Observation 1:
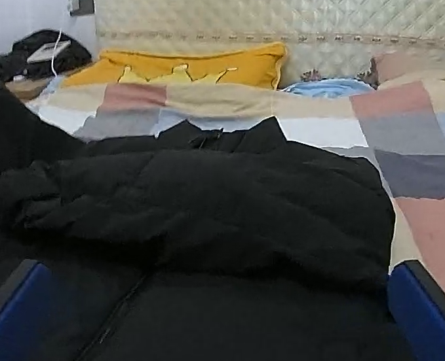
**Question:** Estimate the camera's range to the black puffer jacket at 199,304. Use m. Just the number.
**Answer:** 0.334

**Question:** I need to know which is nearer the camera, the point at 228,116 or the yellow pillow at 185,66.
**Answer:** point at 228,116

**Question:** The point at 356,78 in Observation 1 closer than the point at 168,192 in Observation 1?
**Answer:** Nope

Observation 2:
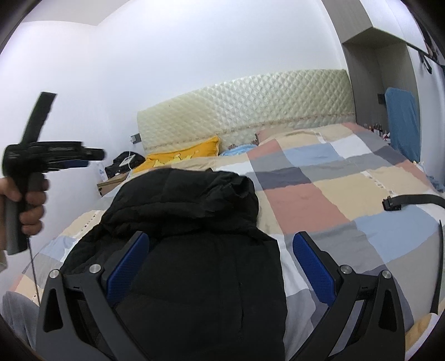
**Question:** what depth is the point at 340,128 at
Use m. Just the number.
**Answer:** 0.767

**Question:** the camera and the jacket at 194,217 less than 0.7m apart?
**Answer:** Yep

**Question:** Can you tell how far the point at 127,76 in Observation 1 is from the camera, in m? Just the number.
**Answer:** 1.071

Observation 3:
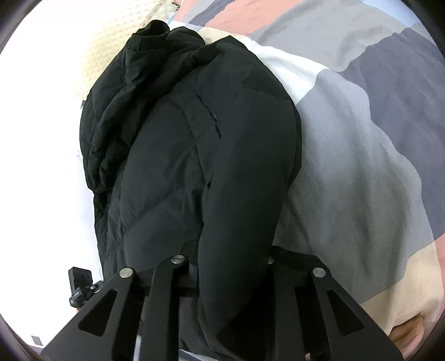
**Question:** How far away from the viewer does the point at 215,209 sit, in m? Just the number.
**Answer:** 0.086

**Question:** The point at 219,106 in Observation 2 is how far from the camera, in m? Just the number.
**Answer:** 1.145

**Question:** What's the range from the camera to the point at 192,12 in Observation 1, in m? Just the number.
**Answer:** 1.221

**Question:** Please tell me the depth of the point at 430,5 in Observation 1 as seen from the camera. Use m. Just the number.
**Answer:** 0.977

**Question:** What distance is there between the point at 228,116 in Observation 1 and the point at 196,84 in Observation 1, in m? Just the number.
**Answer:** 0.126

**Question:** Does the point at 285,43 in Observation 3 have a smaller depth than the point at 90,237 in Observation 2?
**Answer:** Yep

